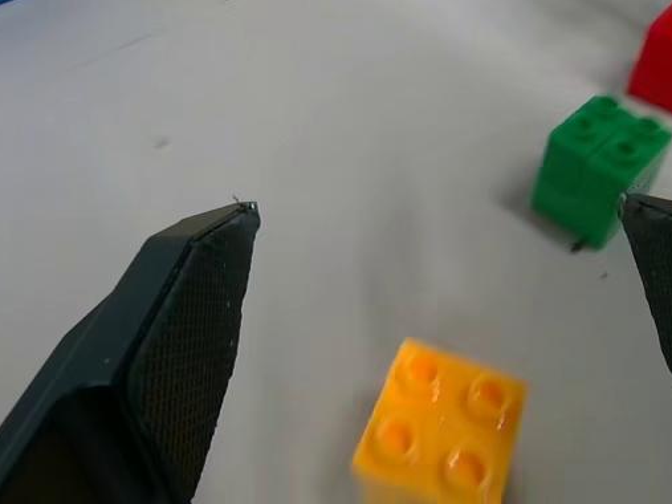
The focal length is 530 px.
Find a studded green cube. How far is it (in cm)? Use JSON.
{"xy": [605, 154], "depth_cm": 16.4}
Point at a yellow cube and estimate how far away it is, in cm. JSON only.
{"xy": [438, 441], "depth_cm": 11.0}
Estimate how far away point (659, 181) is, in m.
0.205
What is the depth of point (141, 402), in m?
0.058
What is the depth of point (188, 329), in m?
0.068
